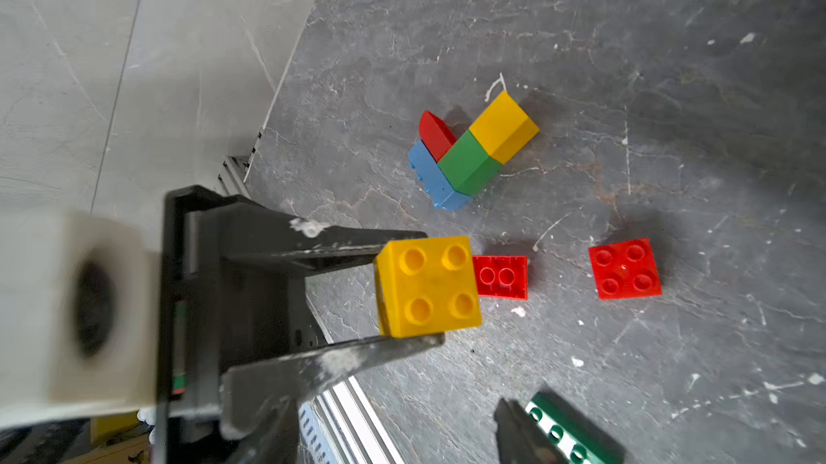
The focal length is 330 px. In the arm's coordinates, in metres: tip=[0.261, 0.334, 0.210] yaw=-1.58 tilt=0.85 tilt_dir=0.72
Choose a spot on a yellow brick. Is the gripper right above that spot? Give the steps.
Yellow brick: at (423, 269)
Going straight down, the gripper lands at: (403, 414)
Offset right in the picture ≈ -0.004 m
Offset up in the picture ≈ 0.040 m
Picture right, in the arm's axes = (cos(yaw), sin(yaw)) = (cos(-1.58), sin(-1.58)) = (-0.009, -1.000)
Picture up, in the arm's axes = (-sin(yaw), cos(yaw)) = (1.000, -0.009)
Move = offset right * picture right + offset up * picture up = -0.004 * (-0.009, -1.000) + 0.040 * (1.000, -0.009) = (0.040, 0.004) m
Target = tip + move = (0.261, 0.334) + (0.040, 0.004) = (0.301, 0.338) m
Length of the move = sqrt(0.040^2 + 0.004^2) = 0.040 m
Lined up (within 0.02 m)? 0.040 >= 0.02, so no
